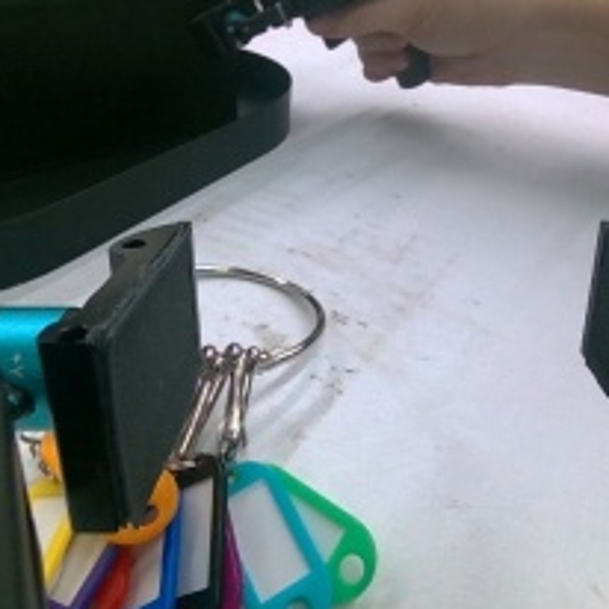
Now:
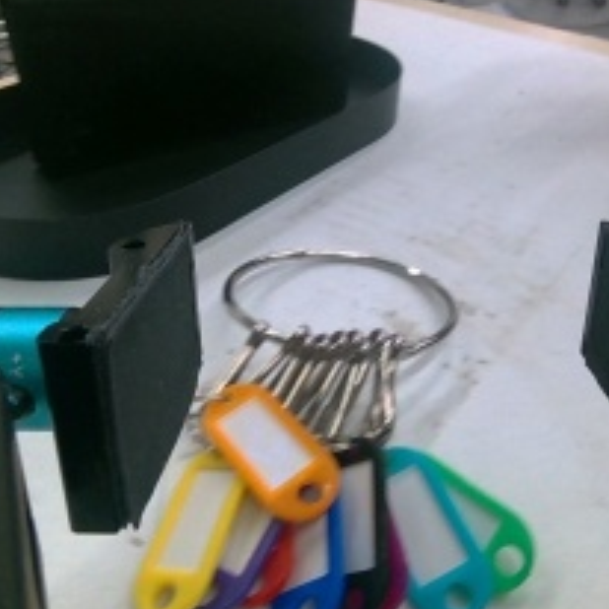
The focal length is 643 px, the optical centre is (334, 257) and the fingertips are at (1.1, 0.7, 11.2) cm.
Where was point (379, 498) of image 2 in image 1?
[218, 516]
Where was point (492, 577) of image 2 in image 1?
[333, 588]
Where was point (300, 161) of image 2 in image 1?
[183, 175]
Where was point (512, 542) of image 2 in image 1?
[355, 551]
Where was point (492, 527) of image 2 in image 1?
[336, 538]
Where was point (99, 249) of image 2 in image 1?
out of view
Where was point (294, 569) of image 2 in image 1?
[129, 594]
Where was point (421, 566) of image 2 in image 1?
[261, 582]
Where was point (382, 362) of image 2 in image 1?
[237, 376]
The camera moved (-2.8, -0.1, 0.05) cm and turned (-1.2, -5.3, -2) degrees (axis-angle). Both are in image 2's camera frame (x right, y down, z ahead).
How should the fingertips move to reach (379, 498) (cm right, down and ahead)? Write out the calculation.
In image 1: (218, 516)
Lens distortion: small
With the camera's turn undone = (218, 516) rotated by (1.2, 5.3, 2) degrees = (271, 494)
Parallax in x = 271 - 379 = -108 px
Pixels from centre = 271 - 334 = -63 px
Depth = (focal length × move right - pixels from centre × move ahead) / parallax = (643 × (-2.8) - (-63) × 0.05) / (-108) = (-1800.4 - (-3.15)) / (-108) = -1797.25 / (-108) = 16.6 cm
Right of the camera = (x - centre x) × depth / focal length = (379 - 334) × 16.6 / 643 = 1.2 cm
Down from the camera = (y - centre y) × depth / focal length = (498 - 257) × 16.6 / 643 = 6.2 cm
Offset = (right, down, depth) - fingertips = (1.2, 6.2, 16.6) - (1.1, 0.7, 11.2) = (0.1, 5.5, 5.4) cm
Between the fingers? no
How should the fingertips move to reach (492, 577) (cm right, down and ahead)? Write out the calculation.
In image 1: (333, 588)
Lens distortion: small
With the camera's turn undone = (333, 588) rotated by (1.2, 5.3, 2) degrees = (381, 573)
Parallax in x = 381 - 492 = -111 px
Pixels from centre = 381 - 334 = 47 px
Depth = (focal length × move right - pixels from centre × move ahead) / parallax = (643 × (-2.8) - 47 × 0.05) / (-111) = (-1800.4 - 2.35) / (-111) = -1802.75 / (-111) = 16.2 cm
Right of the camera = (x - centre x) × depth / focal length = (492 - 334) × 16.2 / 643 = 4.0 cm
Down from the camera = (y - centre y) × depth / focal length = (577 - 257) × 16.2 / 643 = 8.1 cm
Offset = (right, down, depth) - fingertips = (4.0, 8.1, 16.2) - (1.1, 0.7, 11.2) = (2.9, 7.4, 5.0) cm
Between the fingers? no
